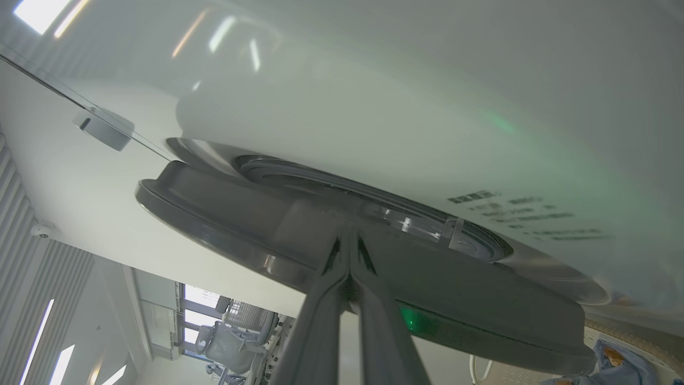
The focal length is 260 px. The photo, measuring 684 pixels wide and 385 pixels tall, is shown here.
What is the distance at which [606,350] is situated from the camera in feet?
1.252
